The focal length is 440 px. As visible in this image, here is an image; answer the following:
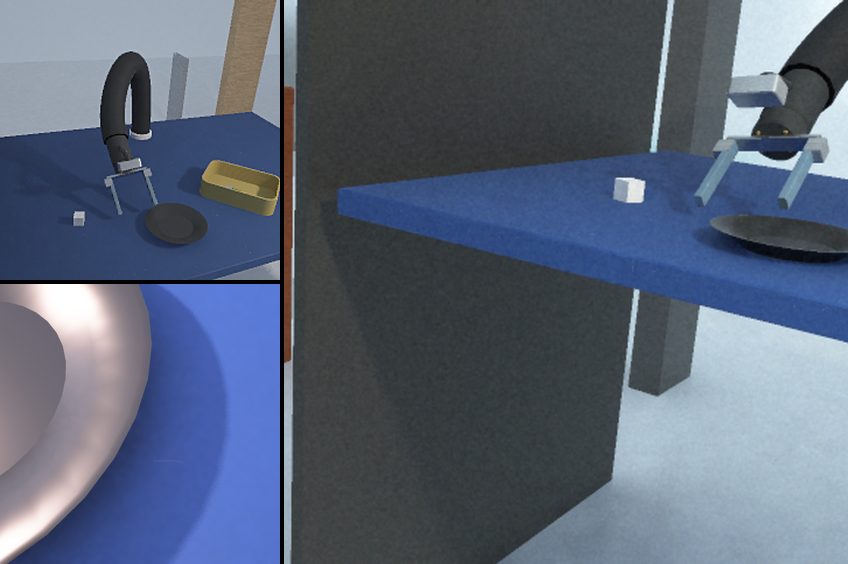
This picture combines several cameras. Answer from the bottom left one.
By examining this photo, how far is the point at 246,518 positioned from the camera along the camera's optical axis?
0.438ft

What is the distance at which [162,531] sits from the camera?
0.137 meters

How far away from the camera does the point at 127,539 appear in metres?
0.139

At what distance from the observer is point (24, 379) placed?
0.569ft

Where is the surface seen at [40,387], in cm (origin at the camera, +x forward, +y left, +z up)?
(17.0, 3.8, 1.4)

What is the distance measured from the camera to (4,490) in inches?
5.77

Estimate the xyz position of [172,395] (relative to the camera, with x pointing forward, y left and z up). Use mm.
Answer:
(160, -12, 10)

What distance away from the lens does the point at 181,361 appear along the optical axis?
0.167 metres

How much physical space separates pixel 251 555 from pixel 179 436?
4.6cm

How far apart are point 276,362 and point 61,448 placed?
8.3cm

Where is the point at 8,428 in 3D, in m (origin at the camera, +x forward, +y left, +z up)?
(0.164, 0.048, -0.002)

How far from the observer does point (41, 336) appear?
0.182 m

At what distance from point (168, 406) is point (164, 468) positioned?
24mm

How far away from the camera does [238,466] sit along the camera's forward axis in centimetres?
14.2

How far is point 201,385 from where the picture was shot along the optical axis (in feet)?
0.524
